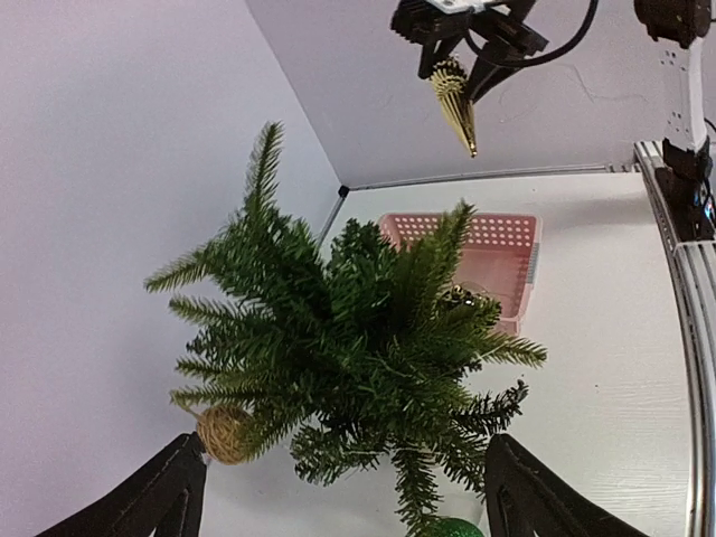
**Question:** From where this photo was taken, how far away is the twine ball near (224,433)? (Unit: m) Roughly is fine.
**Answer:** 0.27 m

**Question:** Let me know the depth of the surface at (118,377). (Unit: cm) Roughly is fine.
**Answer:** 47 cm

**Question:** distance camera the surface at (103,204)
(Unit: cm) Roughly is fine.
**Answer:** 46 cm

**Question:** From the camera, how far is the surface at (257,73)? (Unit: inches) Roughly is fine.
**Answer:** 29 in

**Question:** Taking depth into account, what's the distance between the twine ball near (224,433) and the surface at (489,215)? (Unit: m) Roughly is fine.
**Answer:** 0.52 m

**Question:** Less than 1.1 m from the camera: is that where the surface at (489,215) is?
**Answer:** yes

